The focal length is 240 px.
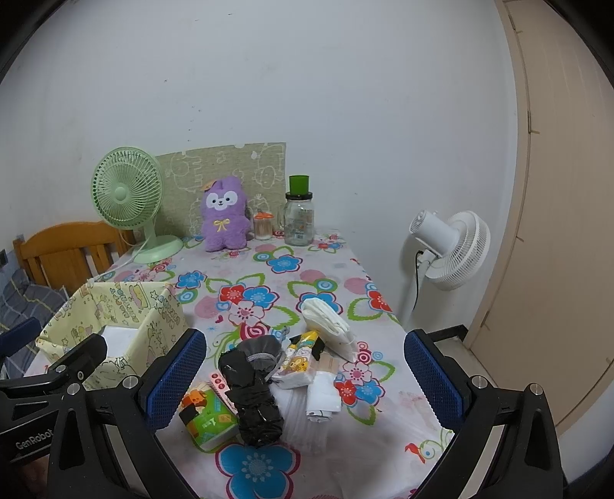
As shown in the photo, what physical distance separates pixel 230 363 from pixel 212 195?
0.531 meters

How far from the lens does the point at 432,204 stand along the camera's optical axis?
2.684 ft

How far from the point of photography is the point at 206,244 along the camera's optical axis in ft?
2.018

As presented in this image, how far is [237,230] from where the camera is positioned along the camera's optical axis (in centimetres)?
62.4

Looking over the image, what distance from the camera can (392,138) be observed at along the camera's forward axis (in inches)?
27.70

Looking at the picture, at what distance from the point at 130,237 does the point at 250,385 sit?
76.0 cm

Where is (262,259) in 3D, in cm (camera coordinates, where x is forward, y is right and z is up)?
(57.9, -10.9, -2.4)

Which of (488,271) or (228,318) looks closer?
(228,318)

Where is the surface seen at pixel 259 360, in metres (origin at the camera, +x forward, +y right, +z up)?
(0.253, -0.056, -0.130)

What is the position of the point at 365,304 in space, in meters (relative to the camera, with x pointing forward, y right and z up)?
(0.415, 0.107, -0.100)

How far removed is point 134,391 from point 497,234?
1352 mm

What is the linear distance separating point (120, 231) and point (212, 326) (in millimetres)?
598

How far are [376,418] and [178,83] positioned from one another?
921 mm

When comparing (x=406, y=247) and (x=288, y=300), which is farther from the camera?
(x=406, y=247)

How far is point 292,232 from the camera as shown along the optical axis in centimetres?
63.5

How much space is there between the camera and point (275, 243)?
0.672m

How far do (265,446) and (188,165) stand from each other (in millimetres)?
745

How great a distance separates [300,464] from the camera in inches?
6.34

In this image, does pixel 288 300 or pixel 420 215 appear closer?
pixel 288 300

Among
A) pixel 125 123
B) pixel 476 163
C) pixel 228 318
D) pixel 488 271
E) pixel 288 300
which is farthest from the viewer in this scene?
pixel 488 271

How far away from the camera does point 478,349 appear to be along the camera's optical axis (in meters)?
1.016

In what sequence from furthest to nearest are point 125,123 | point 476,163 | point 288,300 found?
point 476,163 → point 125,123 → point 288,300

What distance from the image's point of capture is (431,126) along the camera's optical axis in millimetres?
692
